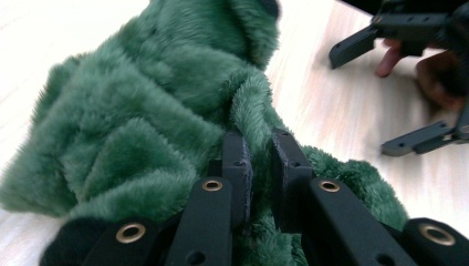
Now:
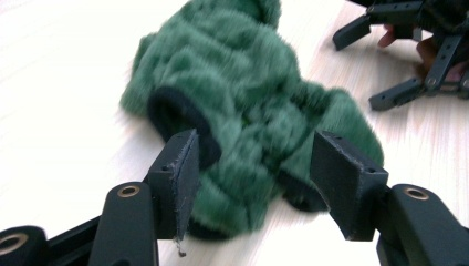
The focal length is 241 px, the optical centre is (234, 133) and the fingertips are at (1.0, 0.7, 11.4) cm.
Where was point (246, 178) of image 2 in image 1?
out of view
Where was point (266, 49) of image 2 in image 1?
[254, 118]
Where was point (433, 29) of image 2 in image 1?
[462, 55]
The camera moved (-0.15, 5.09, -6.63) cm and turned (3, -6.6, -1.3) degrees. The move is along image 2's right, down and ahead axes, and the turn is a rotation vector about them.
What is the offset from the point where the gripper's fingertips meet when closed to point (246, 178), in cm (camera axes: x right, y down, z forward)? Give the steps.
In image 1: out of view, so can't triangulate
Depth by eye ~ 14.1 cm
Right of the camera = (x - centre x) * depth / focal length = (246 - 234) * 14.1 / 241 = 0.7 cm
Down from the camera = (y - centre y) * depth / focal length = (178 - 133) * 14.1 / 241 = 2.6 cm
Offset = (right, down, depth) - fingertips = (0.7, 2.6, 14.1) - (1.0, 0.7, 11.4) = (-0.3, 1.9, 2.7) cm
Between the fingers? no
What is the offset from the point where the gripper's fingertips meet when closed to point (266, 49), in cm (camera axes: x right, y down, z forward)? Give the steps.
In image 1: (254, 118)
Lens distortion: small
Corrected for the turn = (254, 118) rotated by (-3, 6.6, 1.3) degrees = (282, 131)
Shift in y = 131 - 49 = 82 px
Pixels from centre = 131 - 133 = -2 px
Depth = (focal length * move down - pixels from centre * move ahead) / shift = (241 * 5.09 - (-2) * (-6.63)) / 82 = (1226.69 - 13.26) / 82 = 1213.43 / 82 = 14.8 cm
Right of the camera = (x - centre x) * depth / focal length = (266 - 234) * 14.8 / 241 = 2.0 cm
Down from the camera = (y - centre y) * depth / focal length = (49 - 133) * 14.8 / 241 = -5.2 cm
Offset = (right, down, depth) - fingertips = (2.0, -5.2, 14.8) - (1.0, 0.7, 11.4) = (1.0, -5.9, 3.4) cm
Between the fingers? no
